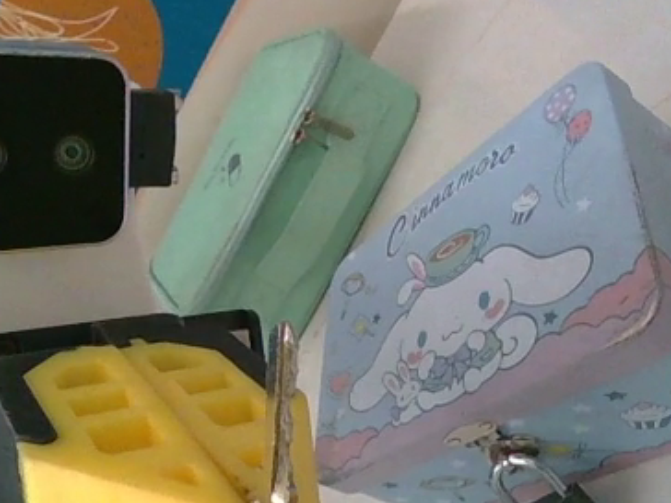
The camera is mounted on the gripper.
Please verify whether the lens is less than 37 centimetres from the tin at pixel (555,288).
yes
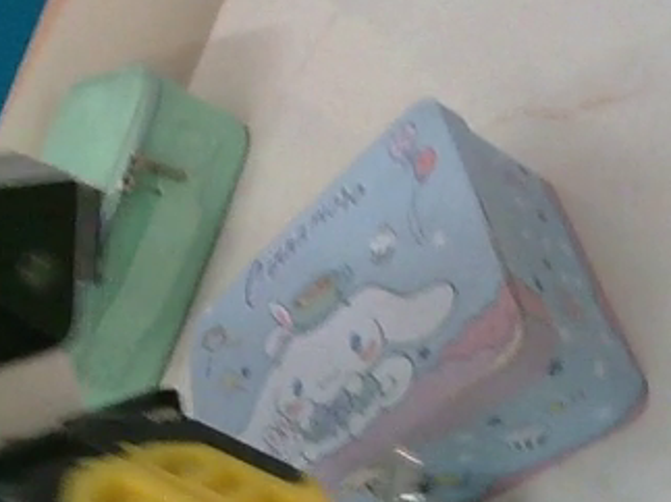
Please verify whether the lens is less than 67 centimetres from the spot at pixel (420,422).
yes
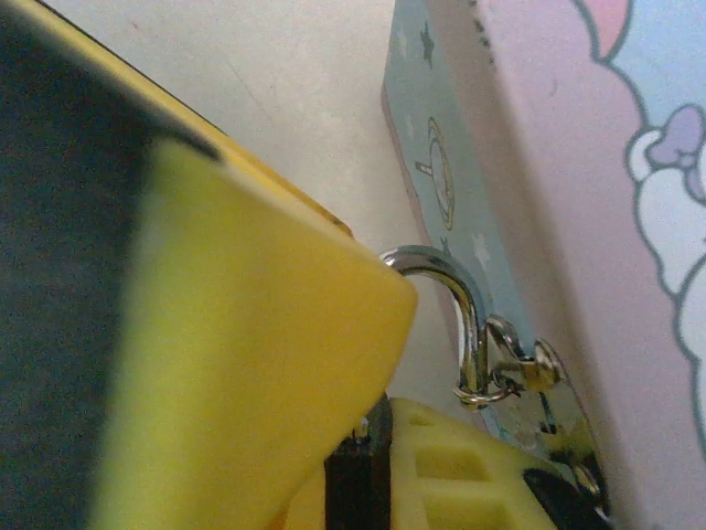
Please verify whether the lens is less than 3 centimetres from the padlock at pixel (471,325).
no
